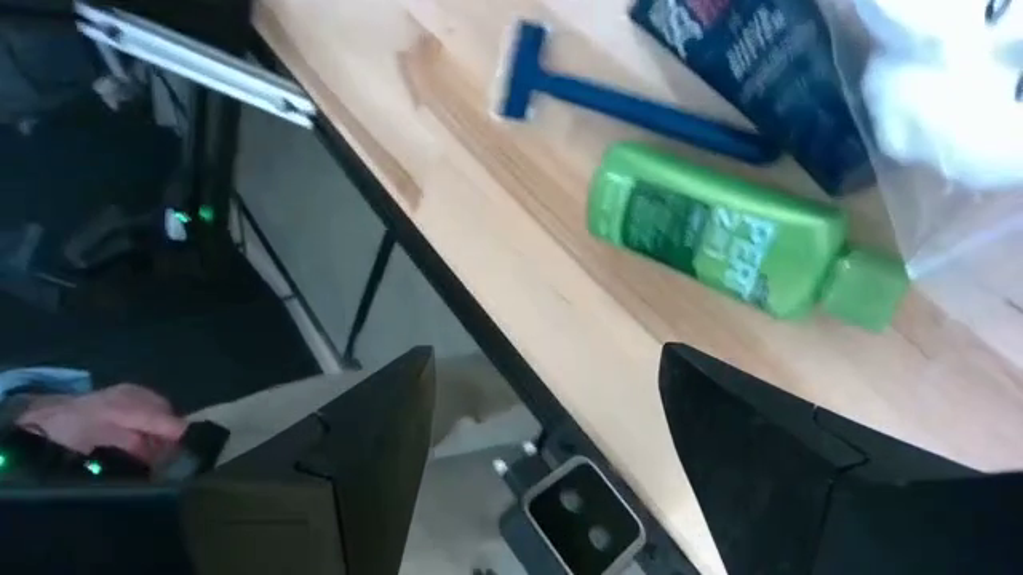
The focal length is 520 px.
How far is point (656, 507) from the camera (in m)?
0.229
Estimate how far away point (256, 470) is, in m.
0.059
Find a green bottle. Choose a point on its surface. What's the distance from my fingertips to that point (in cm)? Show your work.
Where the fingertips would meet: pixel (560, 373), depth ~ 10.9 cm
Green bottle: pixel (752, 238), depth ~ 15.3 cm
Ahead = object depth - fingertip depth = 15.3 - 10.9 = 4.4 cm
Right of the fingertips ~ 6.1 cm
Down from the fingertips ~ -3.2 cm
Distance = sqrt(ahead**2 + right**2 + down**2) = sqrt(4.4**2 + 6.1**2 + (-3.2)**2) = 8.2 cm
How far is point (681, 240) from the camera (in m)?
0.168
